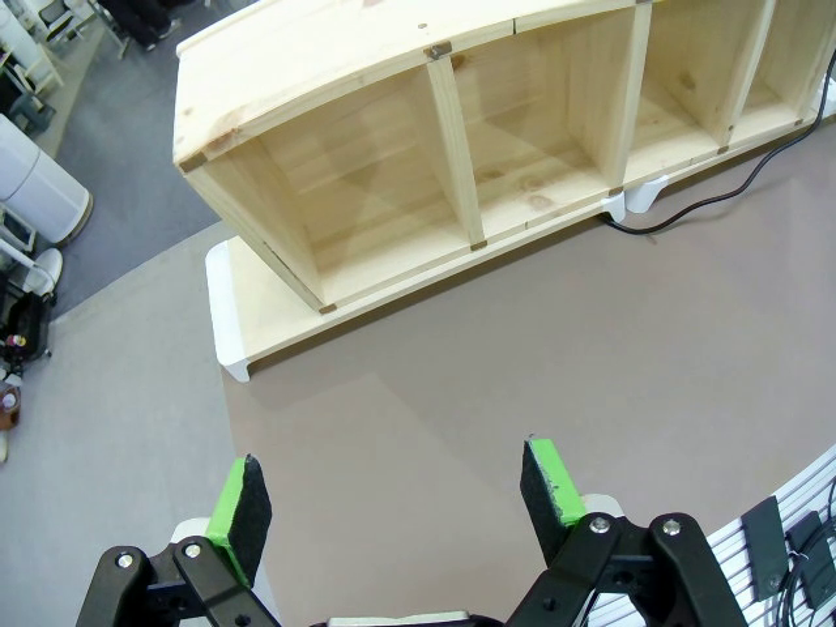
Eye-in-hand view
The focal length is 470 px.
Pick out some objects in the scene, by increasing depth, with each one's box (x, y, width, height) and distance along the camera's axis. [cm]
1. wooden cubby shelf: [174, 0, 662, 364], 59.5 cm
2. white cylindrical bin: [0, 115, 91, 128], 144.5 cm

